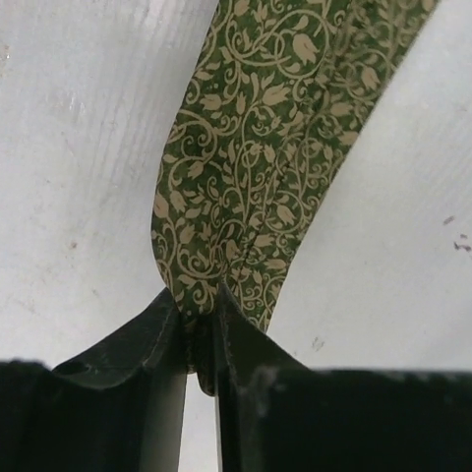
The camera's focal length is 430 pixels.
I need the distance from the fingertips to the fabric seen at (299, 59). 3.3in
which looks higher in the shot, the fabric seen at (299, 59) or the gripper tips the fabric seen at (299, 59)
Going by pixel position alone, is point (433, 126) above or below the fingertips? above
